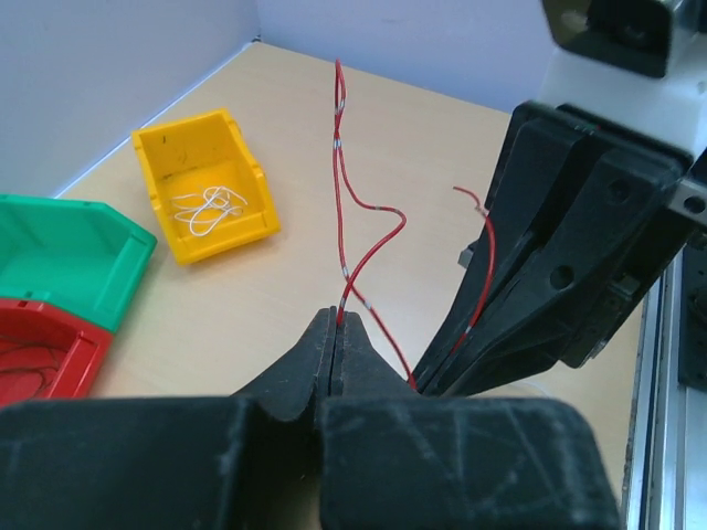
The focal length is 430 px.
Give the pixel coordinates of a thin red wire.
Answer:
[336,138]

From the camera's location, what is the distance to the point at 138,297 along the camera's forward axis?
47.0 centimetres

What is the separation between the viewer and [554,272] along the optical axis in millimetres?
155

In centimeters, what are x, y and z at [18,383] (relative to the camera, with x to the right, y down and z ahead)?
(-32.1, 10.7, 40.6)

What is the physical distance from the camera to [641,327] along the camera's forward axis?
0.467 m

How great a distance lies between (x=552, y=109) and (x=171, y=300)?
424mm

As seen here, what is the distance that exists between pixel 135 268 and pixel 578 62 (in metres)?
0.437

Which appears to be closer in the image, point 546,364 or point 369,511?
point 369,511

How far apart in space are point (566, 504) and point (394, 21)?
0.784 metres

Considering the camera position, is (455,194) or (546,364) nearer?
(546,364)

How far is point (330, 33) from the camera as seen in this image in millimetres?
755

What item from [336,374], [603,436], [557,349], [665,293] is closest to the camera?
[336,374]

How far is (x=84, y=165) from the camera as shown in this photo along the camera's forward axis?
58.2cm

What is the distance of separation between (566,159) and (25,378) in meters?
0.489

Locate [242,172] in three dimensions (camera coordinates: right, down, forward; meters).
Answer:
(-0.143, -0.123, 0.540)

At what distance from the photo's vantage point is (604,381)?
42.9 centimetres

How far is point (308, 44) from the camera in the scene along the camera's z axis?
0.789 metres

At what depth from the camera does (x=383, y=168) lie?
600mm
